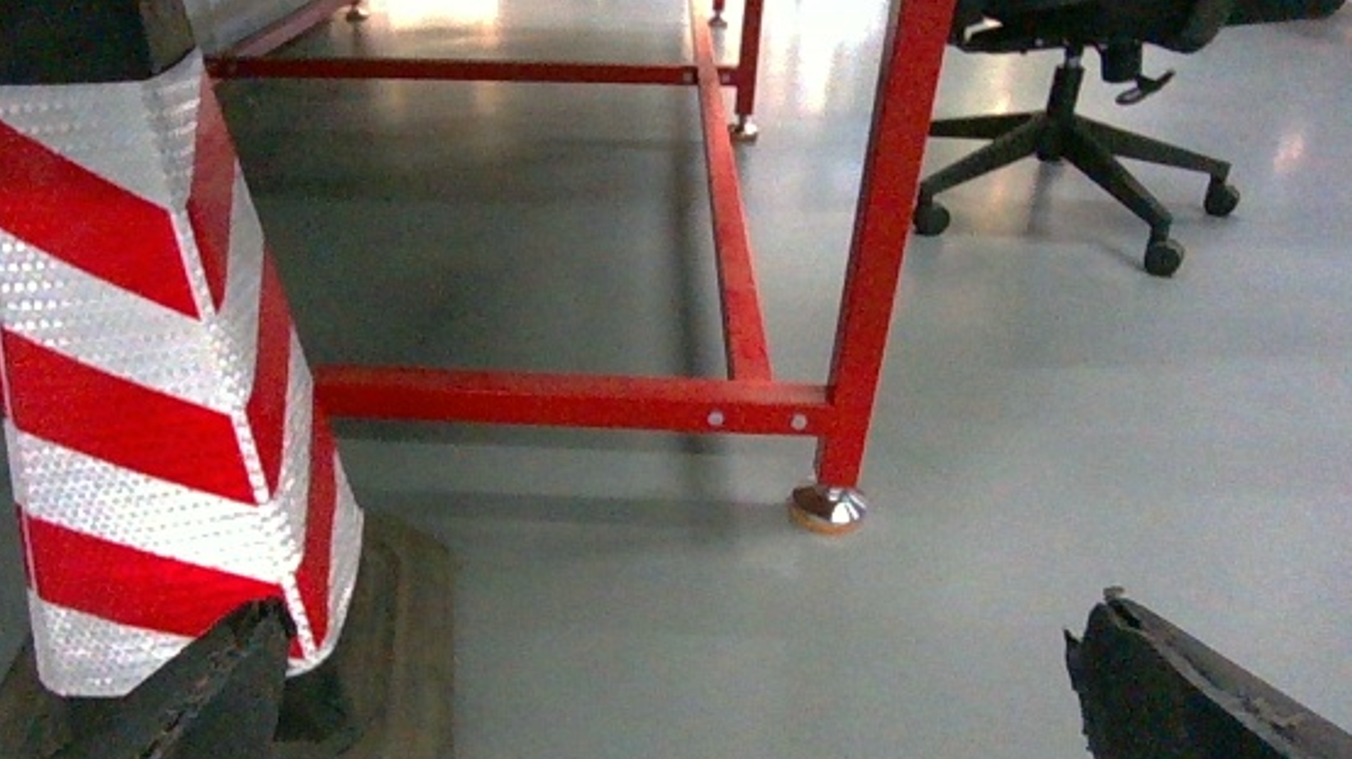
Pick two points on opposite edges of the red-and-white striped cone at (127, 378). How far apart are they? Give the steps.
True size ≈ 19.6 cm
Opposite edges: (5, 395), (300, 354)
Apparent size = √((300 - 5)² + (395 - 354)²) = 298 px
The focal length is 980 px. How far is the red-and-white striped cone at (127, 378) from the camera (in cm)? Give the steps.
Depth = focal length × true size / apparent size = 980 × 19.6 / 298 = 64.5 cm
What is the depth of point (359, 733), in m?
0.755
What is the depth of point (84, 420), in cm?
61.0
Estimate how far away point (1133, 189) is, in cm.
160.3
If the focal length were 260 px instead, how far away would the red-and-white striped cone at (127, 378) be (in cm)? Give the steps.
Depth = focal length × true size / apparent size = 260 × 19.6 / 298 = 17.1 cm
